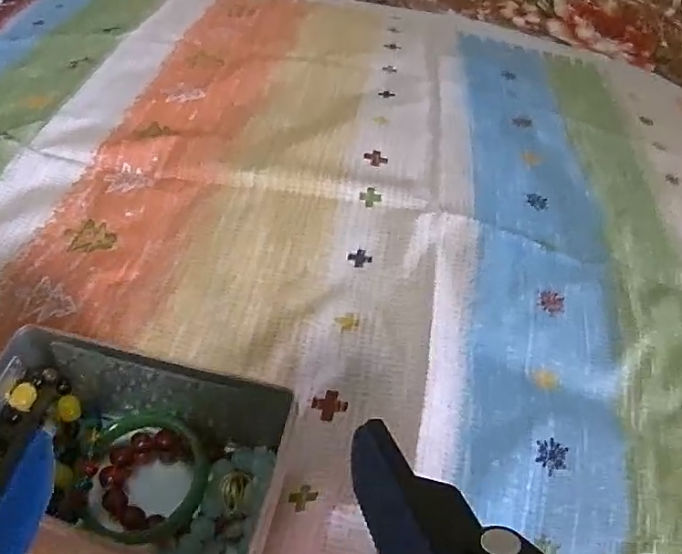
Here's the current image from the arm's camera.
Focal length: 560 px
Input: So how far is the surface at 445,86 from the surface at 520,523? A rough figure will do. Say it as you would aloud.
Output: four hundred forty millimetres
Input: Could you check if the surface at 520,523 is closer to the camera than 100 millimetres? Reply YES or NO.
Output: NO
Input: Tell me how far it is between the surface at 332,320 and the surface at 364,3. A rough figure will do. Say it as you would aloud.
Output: five hundred forty-three millimetres
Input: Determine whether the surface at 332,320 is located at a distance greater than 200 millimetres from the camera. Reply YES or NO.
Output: YES
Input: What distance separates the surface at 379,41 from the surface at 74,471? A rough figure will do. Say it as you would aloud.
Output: five hundred sixty-one millimetres
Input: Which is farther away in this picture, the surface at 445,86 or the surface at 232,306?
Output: the surface at 445,86
